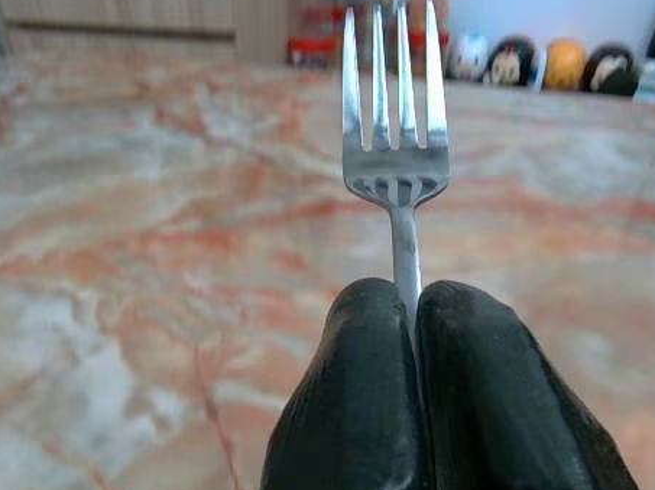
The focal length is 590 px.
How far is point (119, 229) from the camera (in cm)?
36.7
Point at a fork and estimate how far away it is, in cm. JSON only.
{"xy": [398, 178], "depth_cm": 12.6}
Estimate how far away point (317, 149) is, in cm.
50.4
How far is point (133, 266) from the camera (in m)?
0.326
